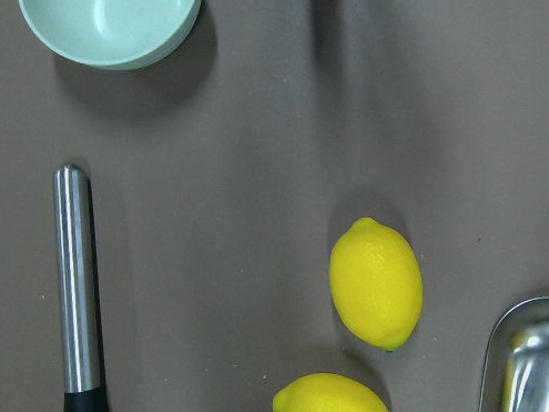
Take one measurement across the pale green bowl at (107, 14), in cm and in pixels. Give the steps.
Actual span ≈ 12.3 cm
Edges: (23, 14), (196, 14)
Apparent span = 196 - 23 = 173 px
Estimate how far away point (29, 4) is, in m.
0.37
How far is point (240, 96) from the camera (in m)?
0.41
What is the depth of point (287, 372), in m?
0.39
